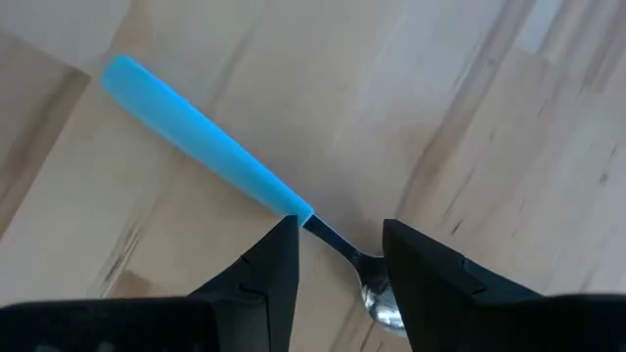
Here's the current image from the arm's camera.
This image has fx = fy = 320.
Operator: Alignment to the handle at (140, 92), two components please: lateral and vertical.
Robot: 0.070 metres left / 0.045 metres up
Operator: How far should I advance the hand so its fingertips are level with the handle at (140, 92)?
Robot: 0.011 metres
